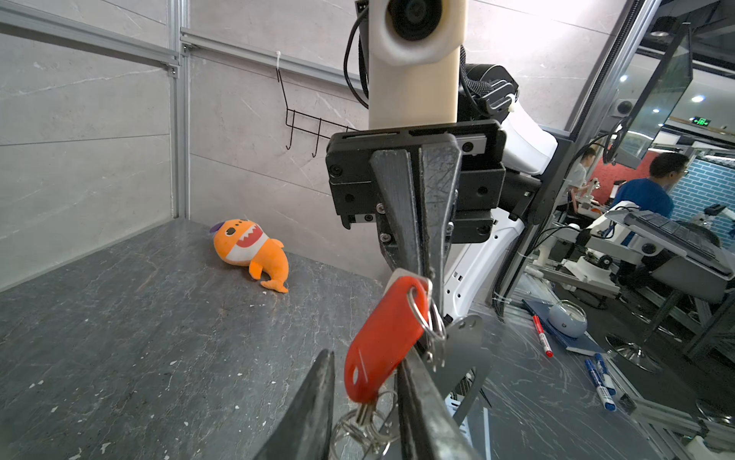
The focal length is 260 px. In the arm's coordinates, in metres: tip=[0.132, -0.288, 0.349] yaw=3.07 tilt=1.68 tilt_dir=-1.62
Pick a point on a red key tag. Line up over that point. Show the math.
Red key tag: at (386, 337)
Where the gripper would land: (365, 366)
Offset right in the image ≈ 0.004 m
Offset up in the image ≈ -0.003 m
Image right, in the arm's axes = (cos(yaw), sin(yaw)) = (cos(3.07), sin(3.07)) = (-0.997, 0.072)
Image up, in the arm's axes = (-sin(yaw), cos(yaw)) = (-0.072, -0.997)
Move = offset right × image right + offset up × image up = 0.004 × (-0.997, 0.072) + (-0.003) × (-0.072, -0.997) = (-0.004, 0.003) m
Target = tip + move = (0.132, -0.288) + (-0.004, 0.003) = (0.128, -0.285) m
Length of the move = √((-0.004)² + 0.003²) = 0.005 m
Lined up before moving (within 0.02 m)? 0.005 < 0.02, so yes
